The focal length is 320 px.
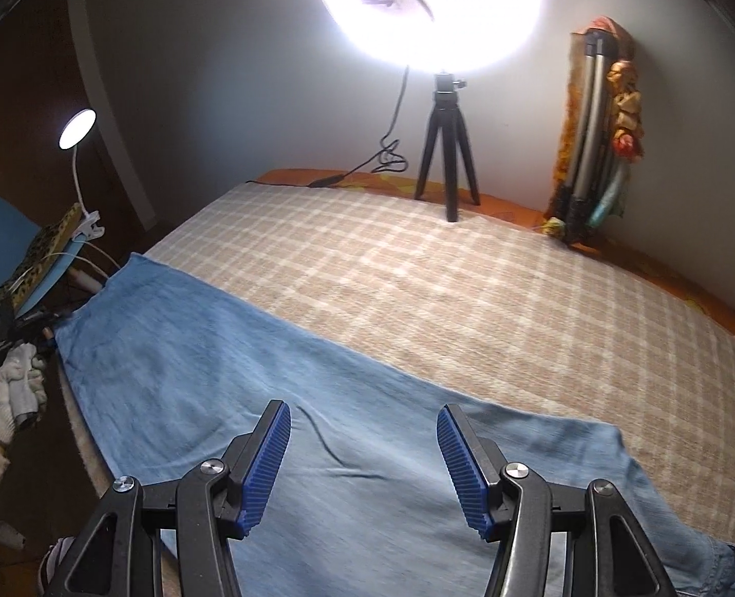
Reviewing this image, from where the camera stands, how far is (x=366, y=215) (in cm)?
44.1

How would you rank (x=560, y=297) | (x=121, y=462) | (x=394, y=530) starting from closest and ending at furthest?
(x=394, y=530)
(x=121, y=462)
(x=560, y=297)

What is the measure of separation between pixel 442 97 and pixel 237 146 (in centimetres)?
59.1

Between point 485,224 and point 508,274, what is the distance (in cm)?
10.5

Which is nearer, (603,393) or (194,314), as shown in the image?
(603,393)

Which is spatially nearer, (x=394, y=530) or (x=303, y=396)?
(x=394, y=530)

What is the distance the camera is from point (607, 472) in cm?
15.1

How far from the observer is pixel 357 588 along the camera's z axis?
13.4 centimetres

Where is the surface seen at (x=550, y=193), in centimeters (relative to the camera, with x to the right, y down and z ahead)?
(26.8, -15.9, 38.7)

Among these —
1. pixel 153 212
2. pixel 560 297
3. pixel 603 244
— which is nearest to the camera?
pixel 560 297

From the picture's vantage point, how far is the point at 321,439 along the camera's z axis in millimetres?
214

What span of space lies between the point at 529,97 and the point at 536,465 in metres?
0.427

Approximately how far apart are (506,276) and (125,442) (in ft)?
1.424

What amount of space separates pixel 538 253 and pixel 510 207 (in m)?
0.118

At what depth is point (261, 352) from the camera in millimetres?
278

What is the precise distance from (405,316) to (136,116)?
4.793ft

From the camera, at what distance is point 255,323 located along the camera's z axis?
30.5 cm

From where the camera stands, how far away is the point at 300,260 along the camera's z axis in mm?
381

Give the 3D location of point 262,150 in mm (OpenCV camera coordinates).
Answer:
(-249, -362, 668)

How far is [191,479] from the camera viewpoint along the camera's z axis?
62mm

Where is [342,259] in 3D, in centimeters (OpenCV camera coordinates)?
(-3.0, -4.7, 37.2)

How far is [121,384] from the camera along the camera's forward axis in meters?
0.265

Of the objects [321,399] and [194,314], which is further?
[194,314]
